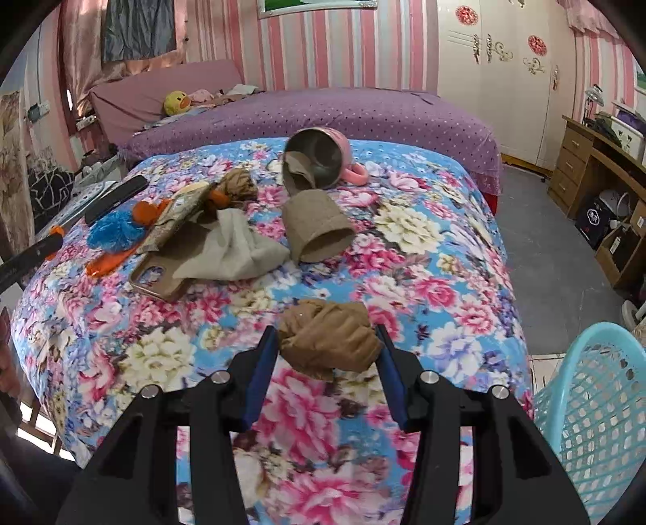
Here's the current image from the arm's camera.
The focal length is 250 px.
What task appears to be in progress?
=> Picking up a crumpled brown item.
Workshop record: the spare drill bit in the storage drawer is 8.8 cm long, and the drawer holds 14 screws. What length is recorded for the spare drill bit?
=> 8.8 cm
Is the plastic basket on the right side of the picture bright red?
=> No, it is light turquoise.
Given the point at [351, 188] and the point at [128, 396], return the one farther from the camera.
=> It's the point at [351, 188].
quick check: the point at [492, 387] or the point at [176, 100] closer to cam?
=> The point at [492, 387] is in front.
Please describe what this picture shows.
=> A black two-fingered gripper is positioned over a crumpled brown item on a floral-covered surface holding a pink mug and assorted objects, in a bedroom with striped walls and a purple-covered bed.
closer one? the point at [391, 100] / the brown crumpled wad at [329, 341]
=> It's the brown crumpled wad at [329, 341].
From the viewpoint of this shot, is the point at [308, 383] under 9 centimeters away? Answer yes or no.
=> no
